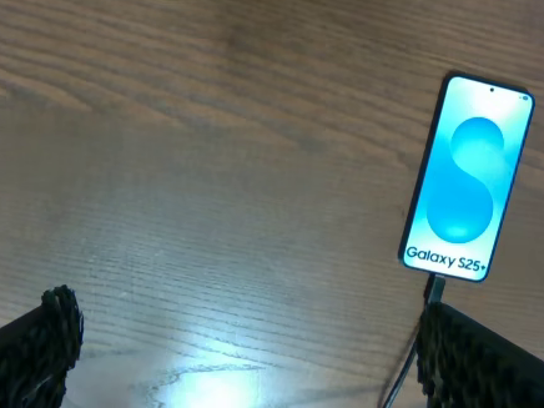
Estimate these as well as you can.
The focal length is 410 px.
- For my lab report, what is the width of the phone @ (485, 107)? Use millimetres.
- Around 76 millimetres across.
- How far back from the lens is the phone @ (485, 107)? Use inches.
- The camera is 12.4 inches from the phone @ (485, 107).
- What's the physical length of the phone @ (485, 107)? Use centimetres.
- 15.8 centimetres or so.
